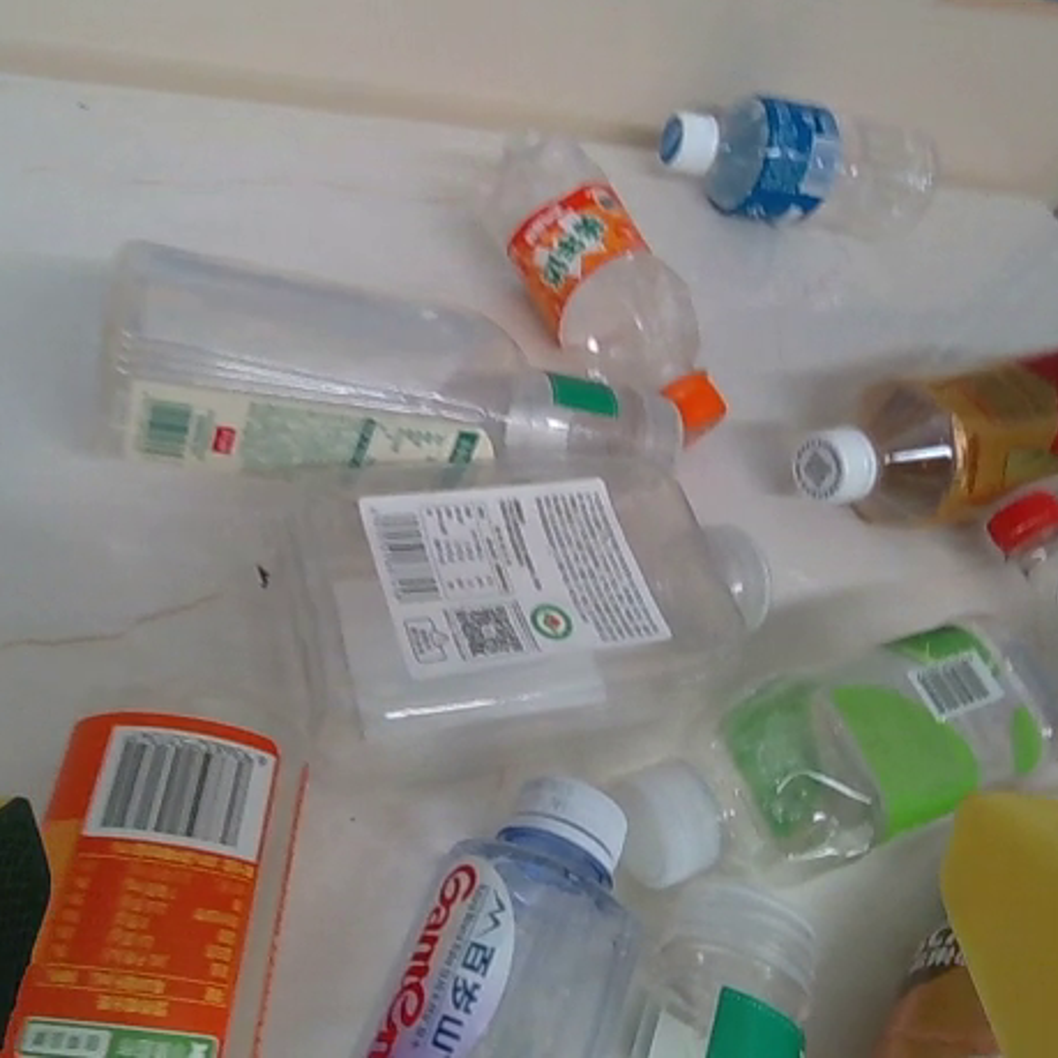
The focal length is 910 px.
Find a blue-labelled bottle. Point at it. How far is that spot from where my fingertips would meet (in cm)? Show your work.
Where the fingertips would meet: pixel (491, 840), depth ≈ 9.4 cm
Blue-labelled bottle: pixel (780, 160), depth ≈ 47.9 cm
Ahead = object depth − fingertip depth = 47.9 − 9.4 = 38.5 cm
Right of the fingertips ≈ 16.0 cm
Down from the fingertips ≈ -21.7 cm
Straight-line distance = √(ahead² + right² + down²) = √(38.5² + 16.0² + (-21.7)²) = 47.0 cm
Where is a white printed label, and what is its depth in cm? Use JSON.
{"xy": [503, 575], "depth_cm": 26.9}
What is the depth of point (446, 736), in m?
0.251
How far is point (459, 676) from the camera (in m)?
0.241
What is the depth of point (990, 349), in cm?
52.7
